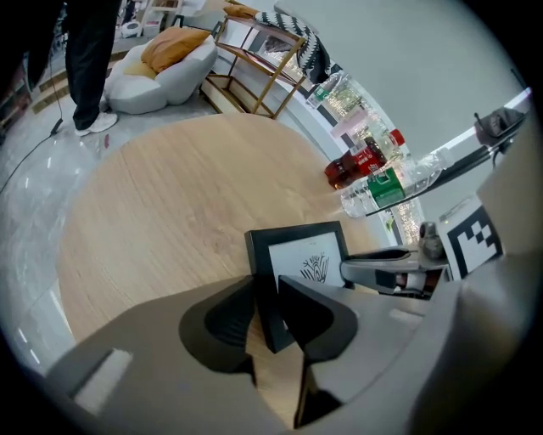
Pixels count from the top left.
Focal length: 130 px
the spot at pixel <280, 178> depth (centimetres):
16.9
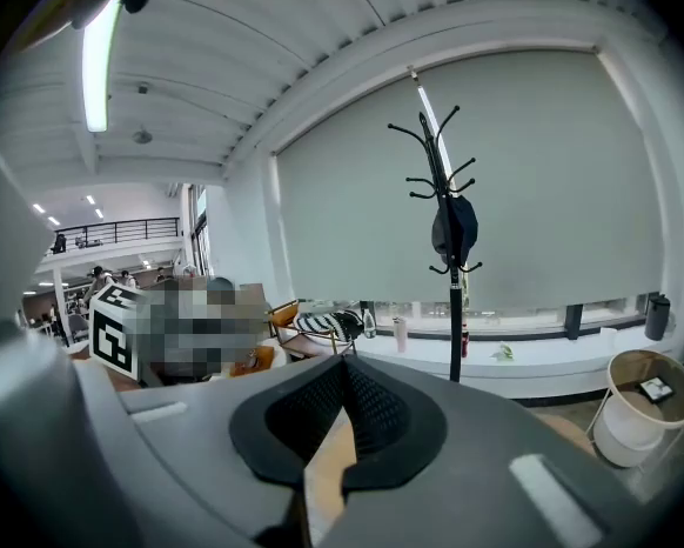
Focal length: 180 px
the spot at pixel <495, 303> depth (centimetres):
94.9
